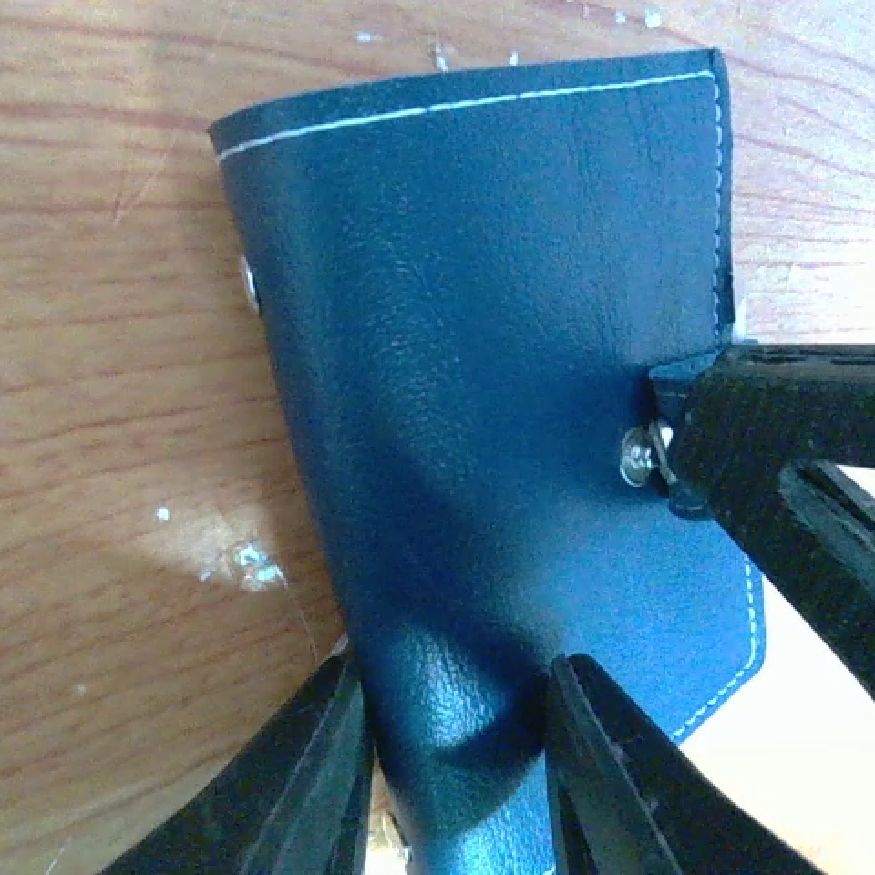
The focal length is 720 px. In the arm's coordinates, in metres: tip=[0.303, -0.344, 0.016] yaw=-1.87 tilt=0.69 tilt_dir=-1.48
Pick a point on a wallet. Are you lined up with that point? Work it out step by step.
Wallet: at (480, 247)
Spot straight below the gripper: (454, 700)
Gap right in the picture ≈ -0.003 m
Gap up in the picture ≈ 0.058 m
Picture right, in the arm's axes = (cos(yaw), sin(yaw)) = (cos(-1.87), sin(-1.87)) = (-0.295, -0.956)
Picture up, in the arm's axes = (-sin(yaw), cos(yaw)) = (0.956, -0.295)
Move = gap right * picture right + gap up * picture up = -0.003 * (-0.295, -0.956) + 0.058 * (0.956, -0.295) = (0.056, -0.014) m
Target = tip + move = (0.303, -0.344) + (0.056, -0.014) = (0.359, -0.358) m
Length of the move = sqrt(0.056^2 + (-0.014)^2) = 0.058 m
Lined up (within 0.02 m)? 0.058 >= 0.02, so no
